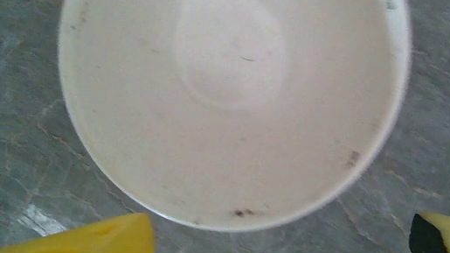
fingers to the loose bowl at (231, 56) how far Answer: About 0.080 m
